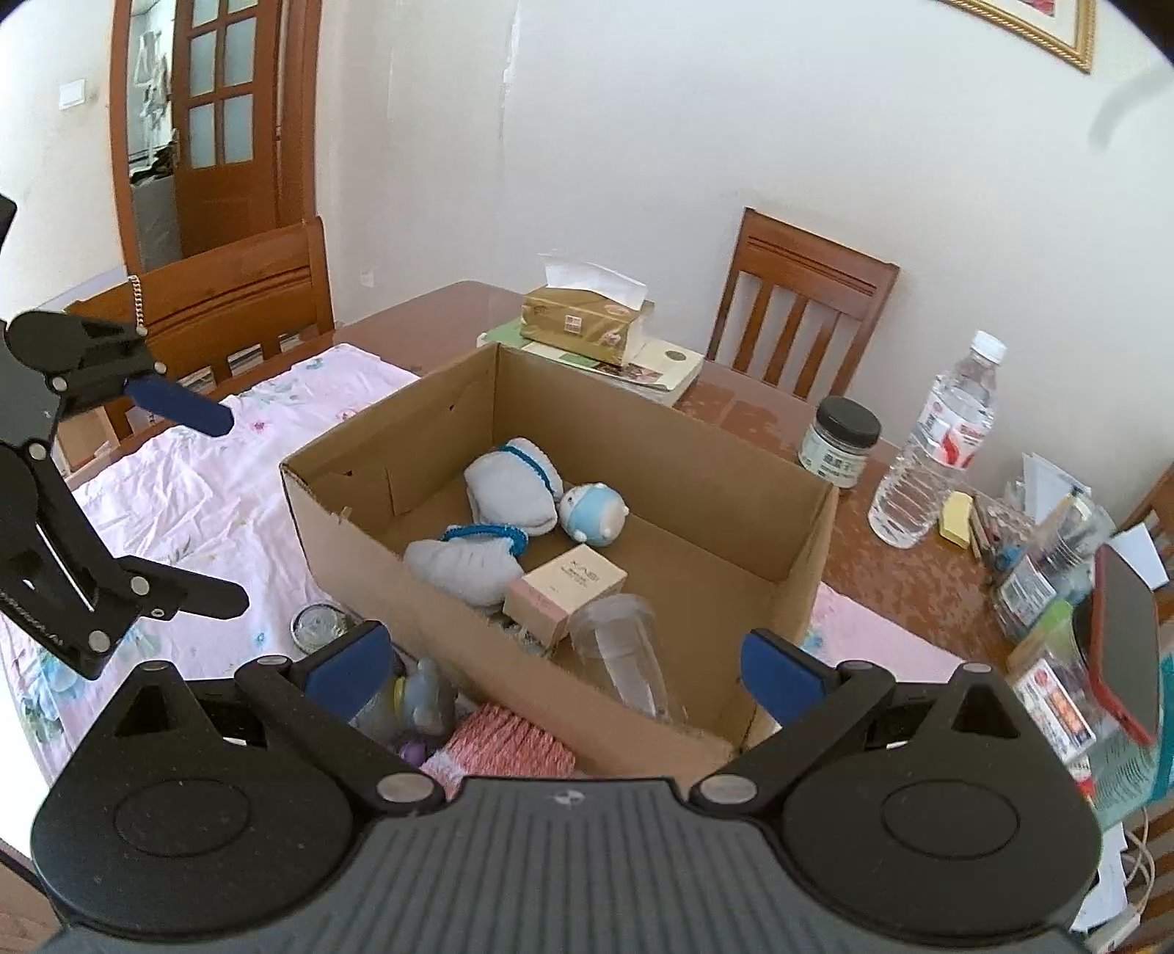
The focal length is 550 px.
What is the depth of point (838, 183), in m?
0.96
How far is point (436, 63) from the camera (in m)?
1.25
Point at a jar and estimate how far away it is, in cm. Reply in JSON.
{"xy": [841, 435], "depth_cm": 47.1}
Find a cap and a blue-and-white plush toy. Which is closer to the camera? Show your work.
Cap: pixel (988, 346), depth ≈ 34.4 cm
Blue-and-white plush toy: pixel (593, 514), depth ≈ 38.7 cm
Comparison: 34.4 < 38.7
Answer: cap
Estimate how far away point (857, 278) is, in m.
1.01
